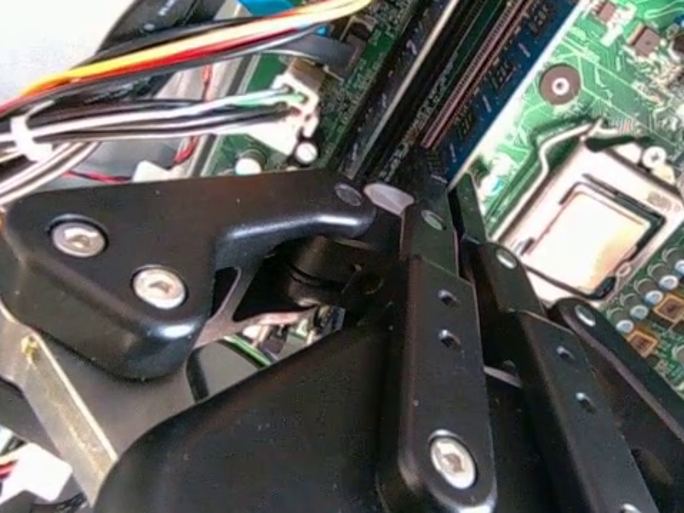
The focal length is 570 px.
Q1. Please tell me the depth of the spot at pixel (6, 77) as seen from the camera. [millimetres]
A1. roughly 184 mm

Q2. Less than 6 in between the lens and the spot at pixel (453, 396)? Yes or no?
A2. yes

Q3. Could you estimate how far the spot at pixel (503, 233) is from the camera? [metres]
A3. roughly 0.183 m

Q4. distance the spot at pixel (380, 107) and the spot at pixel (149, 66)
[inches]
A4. roughly 2.2 in

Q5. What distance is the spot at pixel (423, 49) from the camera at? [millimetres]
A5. roughly 126 mm

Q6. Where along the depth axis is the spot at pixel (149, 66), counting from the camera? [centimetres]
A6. roughly 11.5 cm

